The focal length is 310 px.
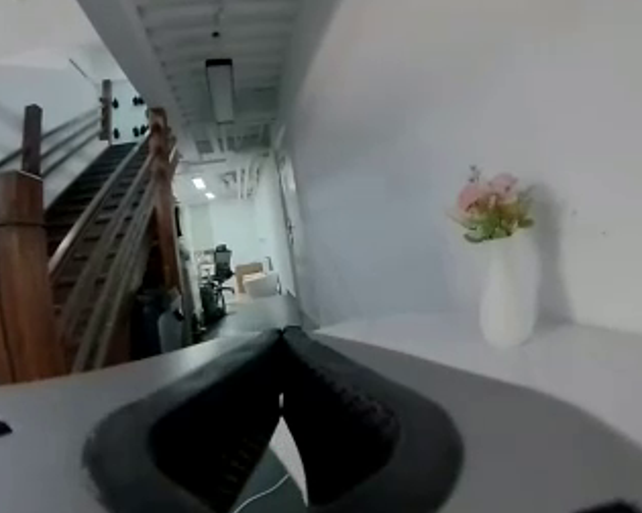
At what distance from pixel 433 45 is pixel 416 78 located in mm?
124

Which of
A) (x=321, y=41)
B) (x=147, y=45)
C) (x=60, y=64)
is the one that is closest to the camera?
(x=321, y=41)

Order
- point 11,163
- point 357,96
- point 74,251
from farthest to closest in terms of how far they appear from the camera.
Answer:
point 11,163, point 357,96, point 74,251

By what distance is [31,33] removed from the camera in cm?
288.6

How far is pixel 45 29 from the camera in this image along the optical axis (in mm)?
2937

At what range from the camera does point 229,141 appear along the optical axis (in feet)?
12.940

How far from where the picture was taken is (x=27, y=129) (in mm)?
2033

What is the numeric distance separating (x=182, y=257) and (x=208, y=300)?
0.981 meters

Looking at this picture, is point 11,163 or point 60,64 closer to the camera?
point 11,163

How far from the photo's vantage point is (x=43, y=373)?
0.649m

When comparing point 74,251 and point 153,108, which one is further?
point 153,108

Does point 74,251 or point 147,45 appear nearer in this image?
point 74,251

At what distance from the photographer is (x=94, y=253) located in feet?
3.957

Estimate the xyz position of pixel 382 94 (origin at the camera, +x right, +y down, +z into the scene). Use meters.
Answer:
(0.245, -0.598, 1.045)

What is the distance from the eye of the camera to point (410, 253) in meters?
1.137

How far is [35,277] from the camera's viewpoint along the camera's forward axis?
2.175 feet

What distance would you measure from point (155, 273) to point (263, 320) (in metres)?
1.531

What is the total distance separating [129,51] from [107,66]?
174.15 inches

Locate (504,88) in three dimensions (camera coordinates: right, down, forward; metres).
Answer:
(0.412, -0.340, 0.556)

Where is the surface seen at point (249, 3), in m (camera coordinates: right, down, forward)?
(-0.457, -1.677, 1.558)

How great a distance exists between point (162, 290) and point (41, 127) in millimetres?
2232

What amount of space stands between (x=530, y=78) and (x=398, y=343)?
61.8 centimetres

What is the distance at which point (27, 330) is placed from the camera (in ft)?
2.025
